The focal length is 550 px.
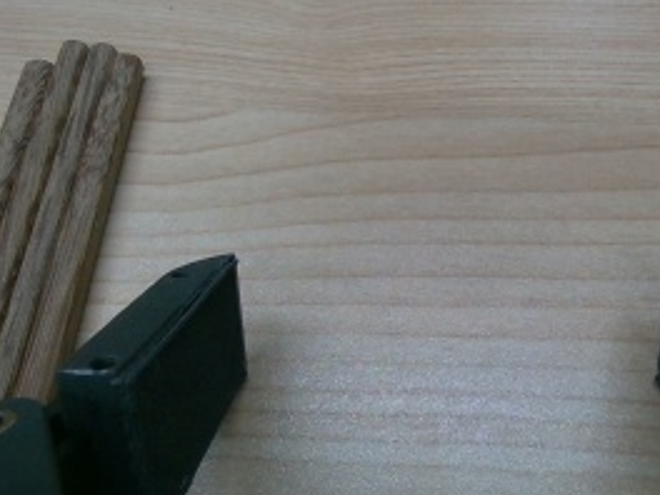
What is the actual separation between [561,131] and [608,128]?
12mm

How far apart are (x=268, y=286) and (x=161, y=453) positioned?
1.99 inches

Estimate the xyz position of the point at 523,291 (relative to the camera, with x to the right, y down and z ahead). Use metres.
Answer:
(0.039, 0.009, 0.105)

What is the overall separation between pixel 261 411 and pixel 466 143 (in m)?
0.074

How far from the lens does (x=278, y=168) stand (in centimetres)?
12.8

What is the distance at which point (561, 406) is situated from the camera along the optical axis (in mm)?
94

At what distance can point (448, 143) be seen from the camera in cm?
12.6

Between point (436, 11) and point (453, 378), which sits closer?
point (453, 378)

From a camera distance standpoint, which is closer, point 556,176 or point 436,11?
point 556,176

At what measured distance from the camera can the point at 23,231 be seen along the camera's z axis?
12.1cm

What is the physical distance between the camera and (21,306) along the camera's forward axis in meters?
0.111

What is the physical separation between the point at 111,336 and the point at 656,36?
0.148 m

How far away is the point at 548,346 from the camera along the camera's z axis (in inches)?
3.91

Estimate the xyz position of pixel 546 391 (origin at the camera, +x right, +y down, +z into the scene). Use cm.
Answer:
(4.0, 2.7, 9.6)

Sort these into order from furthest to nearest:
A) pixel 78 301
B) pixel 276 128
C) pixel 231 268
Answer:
pixel 276 128 > pixel 78 301 > pixel 231 268

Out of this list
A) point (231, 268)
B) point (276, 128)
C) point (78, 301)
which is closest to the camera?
point (231, 268)

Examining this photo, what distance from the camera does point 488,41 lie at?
0.461 ft

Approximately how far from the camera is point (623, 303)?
10.1cm

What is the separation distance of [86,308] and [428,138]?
3.21 inches

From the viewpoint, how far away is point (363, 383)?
10.1 centimetres

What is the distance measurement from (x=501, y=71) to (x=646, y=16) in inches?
1.87

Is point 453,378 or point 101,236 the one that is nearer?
point 453,378

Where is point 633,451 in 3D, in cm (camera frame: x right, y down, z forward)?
(5.3, 3.6, 8.8)
